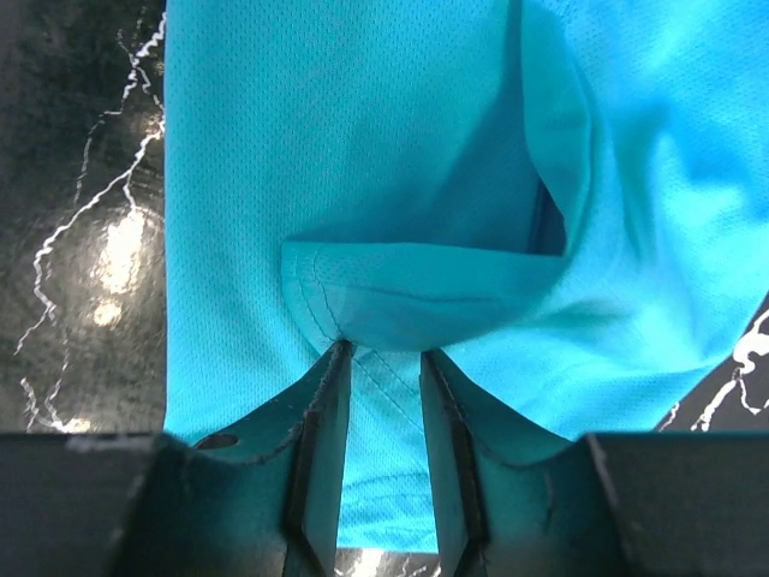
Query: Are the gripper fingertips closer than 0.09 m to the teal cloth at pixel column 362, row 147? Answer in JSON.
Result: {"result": true}
